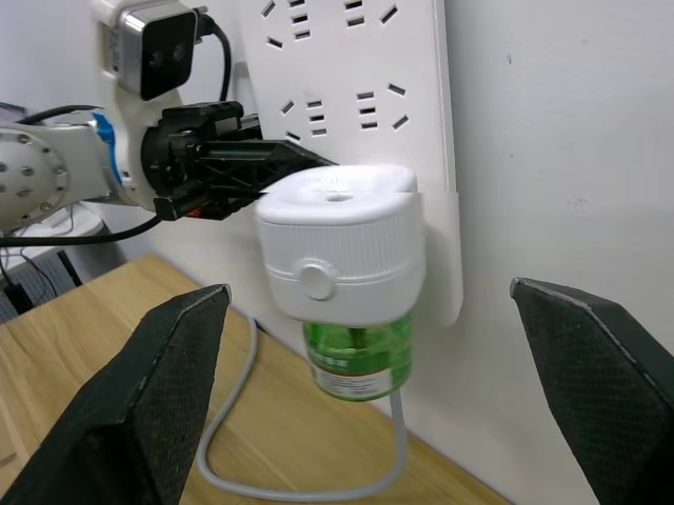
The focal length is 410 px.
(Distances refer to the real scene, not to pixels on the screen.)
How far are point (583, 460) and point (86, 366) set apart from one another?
0.523 metres

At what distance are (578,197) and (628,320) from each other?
0.440ft

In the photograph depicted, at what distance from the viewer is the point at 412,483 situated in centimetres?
32.5

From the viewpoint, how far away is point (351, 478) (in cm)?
33.1

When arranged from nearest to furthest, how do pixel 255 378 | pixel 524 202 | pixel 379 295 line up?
pixel 379 295 < pixel 524 202 < pixel 255 378

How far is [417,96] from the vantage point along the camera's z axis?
7.20 inches

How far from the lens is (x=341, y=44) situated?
0.621 feet

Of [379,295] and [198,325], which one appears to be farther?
[379,295]

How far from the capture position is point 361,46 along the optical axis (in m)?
0.185

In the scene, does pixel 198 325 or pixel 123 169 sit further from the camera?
pixel 123 169

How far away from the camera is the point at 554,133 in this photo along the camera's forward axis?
0.598ft

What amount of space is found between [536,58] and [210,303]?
0.169 m

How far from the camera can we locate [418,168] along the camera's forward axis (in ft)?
0.652

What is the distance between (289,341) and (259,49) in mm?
315

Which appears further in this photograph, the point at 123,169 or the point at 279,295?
the point at 123,169

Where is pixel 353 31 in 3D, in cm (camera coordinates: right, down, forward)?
(0.6, -10.0, 18.4)

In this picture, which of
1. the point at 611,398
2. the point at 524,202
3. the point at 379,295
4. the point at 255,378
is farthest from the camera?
the point at 255,378

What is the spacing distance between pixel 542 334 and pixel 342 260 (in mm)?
68

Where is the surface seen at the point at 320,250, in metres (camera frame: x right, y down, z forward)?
(-0.006, -0.001, 0.141)

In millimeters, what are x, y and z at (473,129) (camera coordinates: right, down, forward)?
(67, -61, 203)

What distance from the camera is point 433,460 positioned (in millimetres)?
338

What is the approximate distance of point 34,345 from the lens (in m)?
0.505

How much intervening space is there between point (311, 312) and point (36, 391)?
449 millimetres
